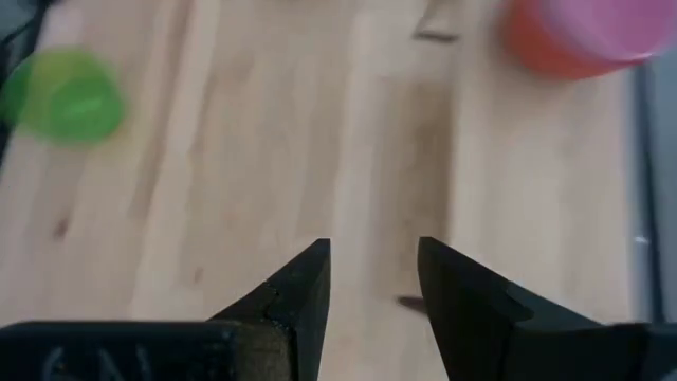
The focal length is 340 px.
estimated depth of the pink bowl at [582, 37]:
282 mm.
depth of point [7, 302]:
399 mm.
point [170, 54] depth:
479 mm.
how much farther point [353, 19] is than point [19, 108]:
114 mm.
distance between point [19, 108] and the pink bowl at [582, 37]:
603 mm.
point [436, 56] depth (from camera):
529 mm.
